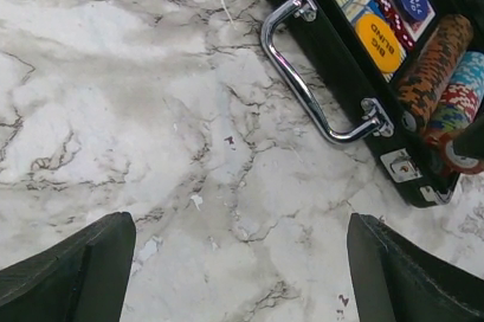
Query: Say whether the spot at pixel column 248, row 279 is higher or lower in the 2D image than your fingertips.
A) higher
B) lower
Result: B)
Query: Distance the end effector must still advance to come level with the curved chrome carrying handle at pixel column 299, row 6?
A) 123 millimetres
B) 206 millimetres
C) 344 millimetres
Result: B)
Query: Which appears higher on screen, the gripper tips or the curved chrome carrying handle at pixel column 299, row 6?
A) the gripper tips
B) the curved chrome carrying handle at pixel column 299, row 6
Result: B)
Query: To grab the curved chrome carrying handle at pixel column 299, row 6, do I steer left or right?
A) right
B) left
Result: A)
